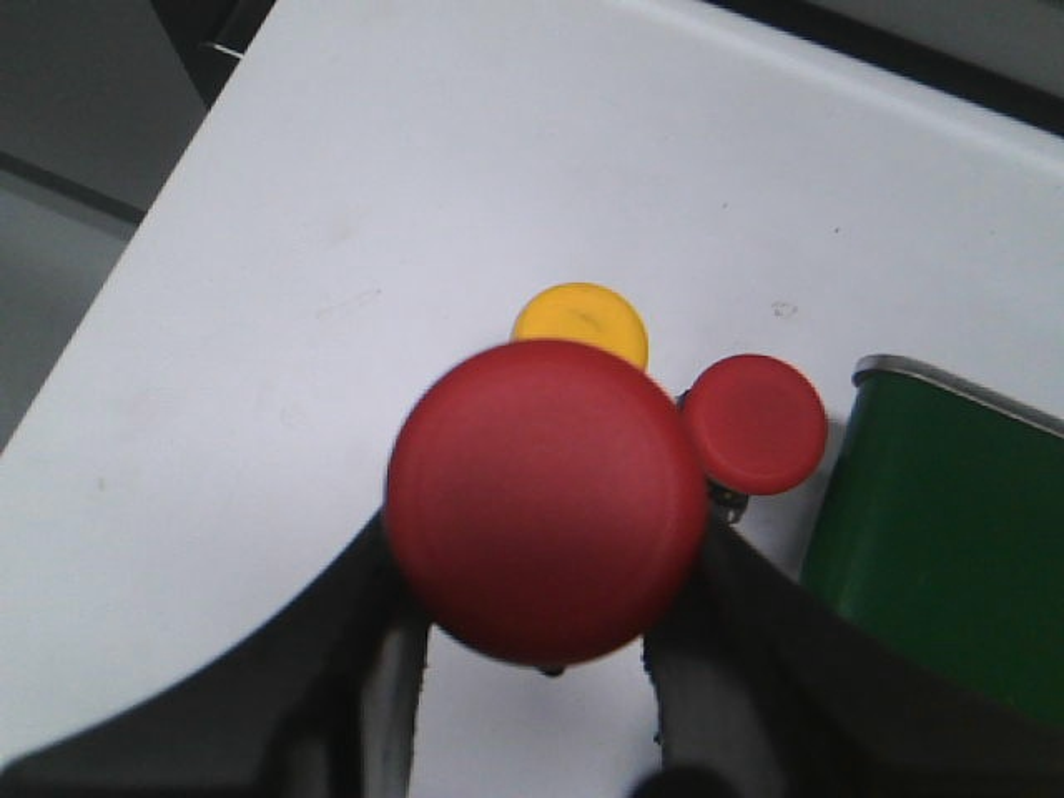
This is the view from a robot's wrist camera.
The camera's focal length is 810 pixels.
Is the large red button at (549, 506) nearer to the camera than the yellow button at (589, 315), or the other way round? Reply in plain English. Of the large red button at (549, 506) and the yellow button at (589, 315), the one nearer the lens is the large red button.
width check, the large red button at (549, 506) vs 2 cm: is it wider Yes
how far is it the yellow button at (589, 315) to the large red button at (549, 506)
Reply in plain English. Going straight from the yellow button at (589, 315) to the large red button at (549, 506) covers 13.2 cm.
